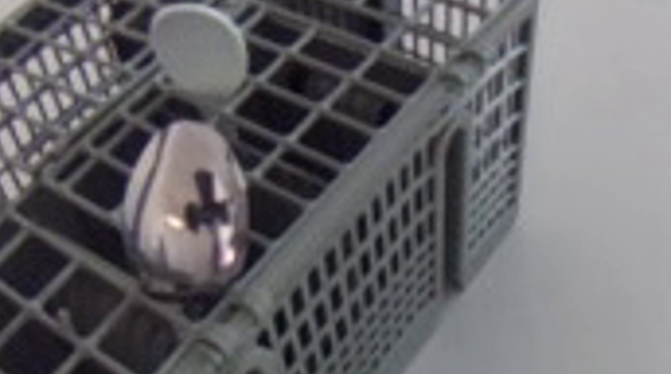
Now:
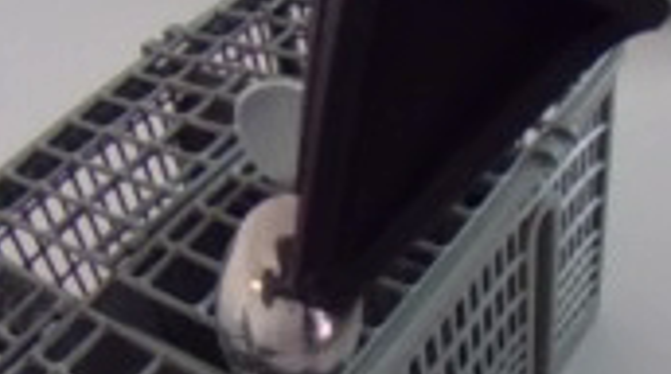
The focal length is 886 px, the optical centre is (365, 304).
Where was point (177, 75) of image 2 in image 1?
out of view
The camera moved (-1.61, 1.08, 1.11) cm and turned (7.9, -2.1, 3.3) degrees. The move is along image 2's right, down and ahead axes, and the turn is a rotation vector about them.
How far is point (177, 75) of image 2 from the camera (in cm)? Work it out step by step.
In image 1: out of view, so can't triangulate
Depth by eye: about 27.9 cm
